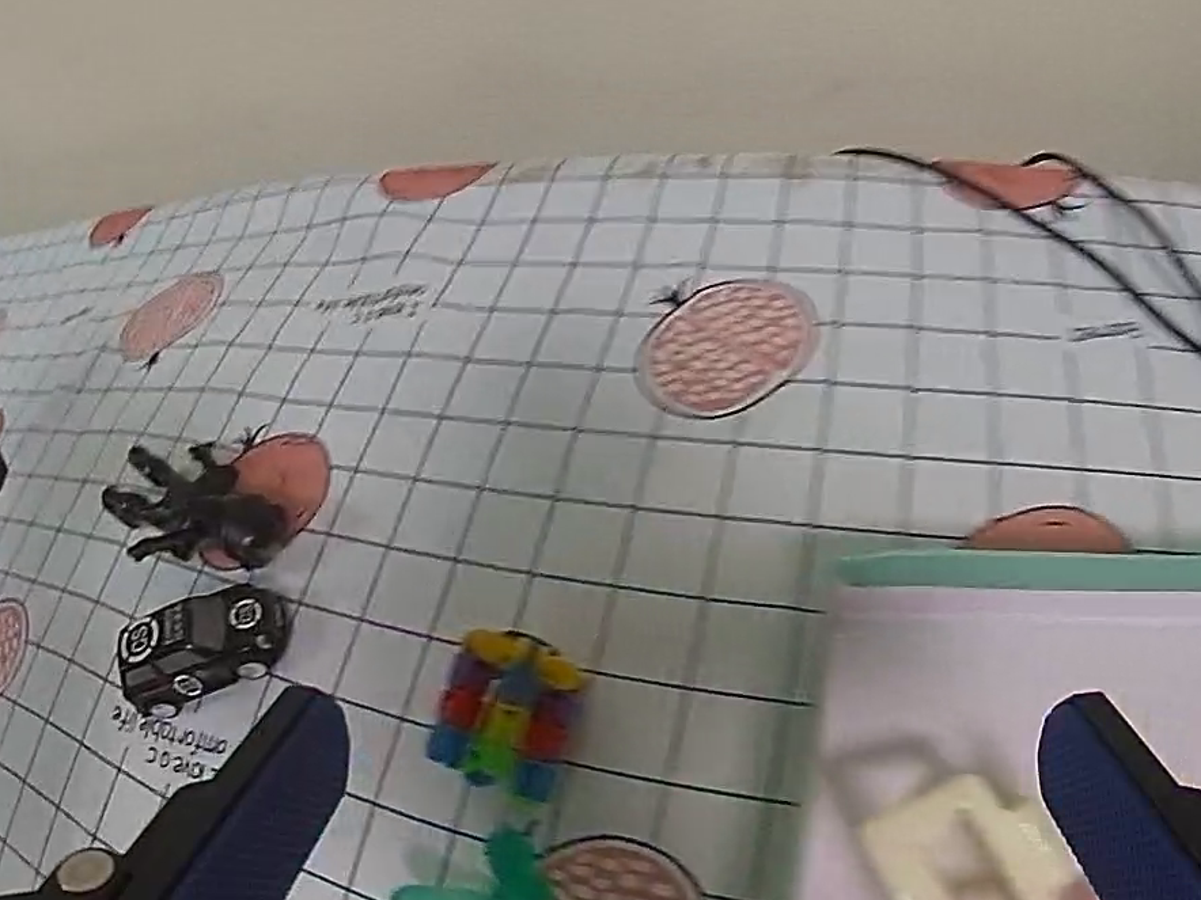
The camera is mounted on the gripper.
### Grasp planning: width of the multicoloured block toy located at <508, 702>? (in centimeters)
approximately 3.5 cm

